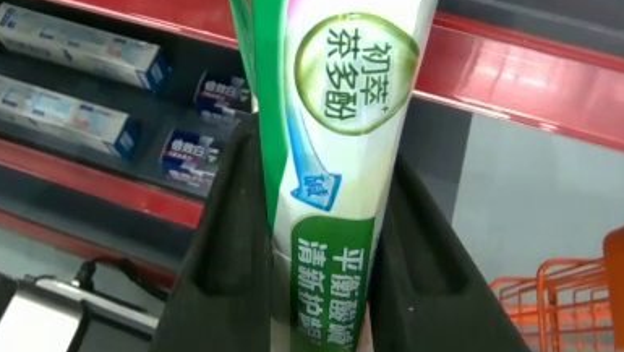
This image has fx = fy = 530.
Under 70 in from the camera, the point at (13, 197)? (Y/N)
Y
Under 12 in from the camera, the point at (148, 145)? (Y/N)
N
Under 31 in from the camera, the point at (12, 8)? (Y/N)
Y
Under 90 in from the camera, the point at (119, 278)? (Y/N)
Y
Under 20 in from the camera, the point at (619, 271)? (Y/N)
Y
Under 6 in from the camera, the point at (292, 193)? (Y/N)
Y
